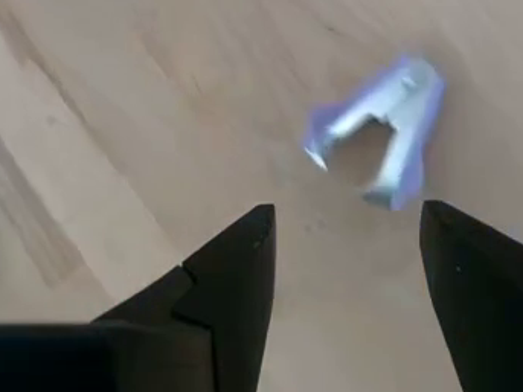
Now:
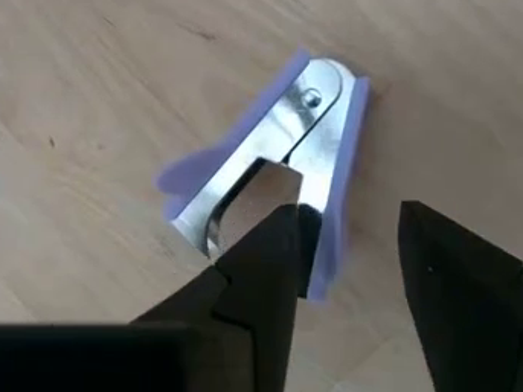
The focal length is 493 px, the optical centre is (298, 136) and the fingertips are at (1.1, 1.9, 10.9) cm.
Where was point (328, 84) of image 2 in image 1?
[421, 78]
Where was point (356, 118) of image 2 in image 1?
[437, 99]
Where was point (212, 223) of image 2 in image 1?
[333, 150]
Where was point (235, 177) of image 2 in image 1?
[349, 125]
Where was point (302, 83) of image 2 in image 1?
[404, 74]
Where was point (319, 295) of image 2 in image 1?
[401, 204]
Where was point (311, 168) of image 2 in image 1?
[400, 127]
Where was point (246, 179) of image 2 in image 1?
[356, 127]
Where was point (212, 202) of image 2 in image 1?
[331, 138]
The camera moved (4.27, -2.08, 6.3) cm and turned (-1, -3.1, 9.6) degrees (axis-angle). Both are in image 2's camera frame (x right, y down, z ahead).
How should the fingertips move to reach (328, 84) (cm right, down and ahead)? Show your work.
In image 1: (421, 78)
Lens distortion: small
Without the rotation = (421, 78) rotated by (1, 3.1, -9.6) degrees = (438, 46)
Disparity in x = 438 - 328 = 110 px
Pixels from centre = 438 - 298 = 140 px
Depth = (focal length · move right - pixels from centre · move ahead) / disparity = (493 · 4.27 - 140 · 6.3) / 110 = (2105.11 - 882) / 110 = 1223.11 / 110 = 11.1 cm
Right of the camera = (x - centre x) · depth / focal length = (328 - 298) · 11.1 / 493 = 0.7 cm
Down from the camera = (y - centre y) · depth / focal length = (84 - 136) · 11.1 / 493 = -1.2 cm
From the fingertips = (right, down, depth) - fingertips = (0.7, -1.2, 11.1) - (1.1, 1.9, 10.9) = (-0.4, -3.1, 0.2) cm
Is that point where the fingertips would close? no
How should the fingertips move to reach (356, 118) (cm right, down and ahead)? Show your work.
In image 1: (437, 99)
Lens distortion: small
Without the rotation = (437, 99) rotated by (1, 3.1, -9.6) degrees = (457, 64)
Disparity in x = 457 - 356 = 101 px
Pixels from centre = 457 - 298 = 159 px
Depth = (focal length · move right - pixels from centre · move ahead) / disparity = (493 · 4.27 - 159 · 6.3) / 101 = (2105.11 - 1001.7) / 101 = 1103.41 / 101 = 10.9 cm
Right of the camera = (x - centre x) · depth / focal length = (356 - 298) · 10.9 / 493 = 1.3 cm
Down from the camera = (y - centre y) · depth / focal length = (118 - 136) · 10.9 / 493 = -0.4 cm
From the fingertips = (right, down, depth) - fingertips = (1.3, -0.4, 10.9) - (1.1, 1.9, 10.9) = (0.2, -2.3, 0.0) cm
Is that point where the fingertips would close? no
